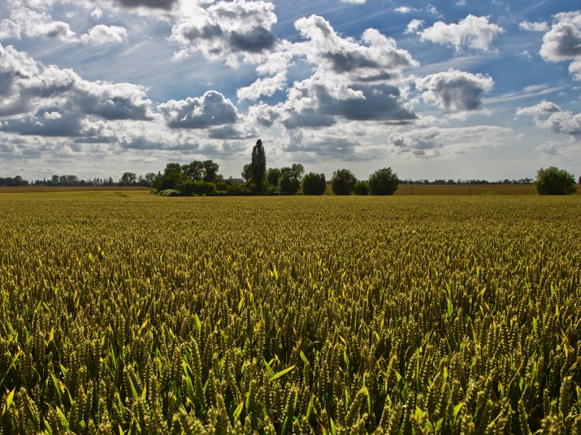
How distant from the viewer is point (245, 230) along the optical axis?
9511mm

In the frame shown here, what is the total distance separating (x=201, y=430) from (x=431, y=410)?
84 cm

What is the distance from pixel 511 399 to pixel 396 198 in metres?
42.2

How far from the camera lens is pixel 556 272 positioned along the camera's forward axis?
16.3 ft

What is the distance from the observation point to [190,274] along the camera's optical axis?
4419mm

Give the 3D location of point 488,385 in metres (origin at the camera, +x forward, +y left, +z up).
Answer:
(1.81, -0.67, -0.58)

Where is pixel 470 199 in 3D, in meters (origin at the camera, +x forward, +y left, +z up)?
(40.76, -13.90, 1.48)

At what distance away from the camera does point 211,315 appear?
9.91 ft

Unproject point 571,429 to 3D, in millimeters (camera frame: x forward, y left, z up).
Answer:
(1788, -917, -708)

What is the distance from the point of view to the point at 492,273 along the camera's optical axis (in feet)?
16.0

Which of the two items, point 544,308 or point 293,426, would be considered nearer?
point 293,426

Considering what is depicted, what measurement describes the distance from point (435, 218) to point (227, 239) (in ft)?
29.5

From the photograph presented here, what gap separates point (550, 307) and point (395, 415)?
261cm

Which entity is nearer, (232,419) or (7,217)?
(232,419)

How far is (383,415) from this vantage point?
1.56 metres

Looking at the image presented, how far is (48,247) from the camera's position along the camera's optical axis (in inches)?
247

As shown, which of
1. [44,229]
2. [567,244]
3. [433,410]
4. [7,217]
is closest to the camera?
[433,410]

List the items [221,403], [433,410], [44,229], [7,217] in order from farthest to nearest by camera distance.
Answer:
[7,217], [44,229], [433,410], [221,403]

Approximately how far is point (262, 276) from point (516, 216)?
13.8 metres

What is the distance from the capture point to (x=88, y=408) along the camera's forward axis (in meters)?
1.70

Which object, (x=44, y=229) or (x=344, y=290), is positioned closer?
(x=344, y=290)

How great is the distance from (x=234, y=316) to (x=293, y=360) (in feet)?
1.58

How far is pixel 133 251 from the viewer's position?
6.07 metres
